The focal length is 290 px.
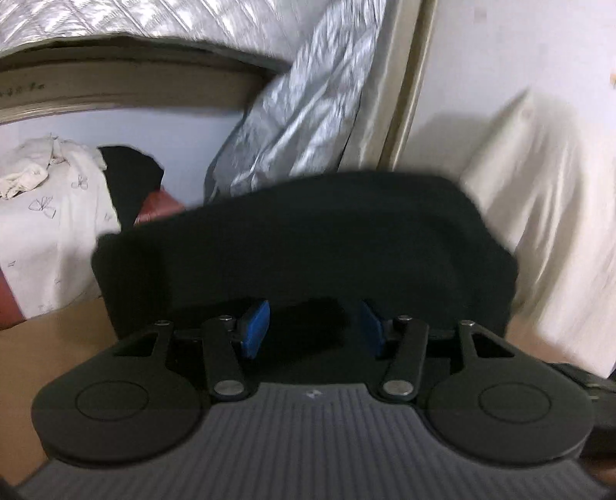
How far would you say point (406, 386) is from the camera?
6.3 centimetres

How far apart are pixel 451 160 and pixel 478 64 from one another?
16.17 inches

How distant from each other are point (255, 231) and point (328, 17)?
0.789 meters

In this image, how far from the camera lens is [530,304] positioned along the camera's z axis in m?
0.556

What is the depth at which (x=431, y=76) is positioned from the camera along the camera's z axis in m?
0.917

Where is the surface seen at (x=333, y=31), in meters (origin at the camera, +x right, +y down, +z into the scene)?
(0.064, -0.638, 0.650)

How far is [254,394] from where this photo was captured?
6.2cm

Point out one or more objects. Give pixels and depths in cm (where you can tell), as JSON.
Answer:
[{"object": "silver quilted cover", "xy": [300, 108], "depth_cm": 76.3}, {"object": "white printed garment", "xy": [58, 215]}, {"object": "black garment", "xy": [308, 246], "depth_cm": 17.9}, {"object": "brown table", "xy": [58, 346]}, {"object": "cream cloth", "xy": [539, 215], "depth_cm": 53.4}]

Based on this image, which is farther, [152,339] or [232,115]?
[232,115]

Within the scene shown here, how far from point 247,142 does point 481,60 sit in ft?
2.961

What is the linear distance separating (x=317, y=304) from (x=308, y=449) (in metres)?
0.123

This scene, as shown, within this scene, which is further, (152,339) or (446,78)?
(446,78)

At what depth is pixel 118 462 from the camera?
3.4 cm

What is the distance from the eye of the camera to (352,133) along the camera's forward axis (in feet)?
2.859

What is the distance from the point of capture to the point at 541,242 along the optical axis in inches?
20.81

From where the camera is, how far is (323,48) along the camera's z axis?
0.675 m

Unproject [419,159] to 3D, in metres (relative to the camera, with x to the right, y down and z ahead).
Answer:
(0.422, -0.362, 1.031)

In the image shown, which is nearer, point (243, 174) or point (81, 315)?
point (81, 315)
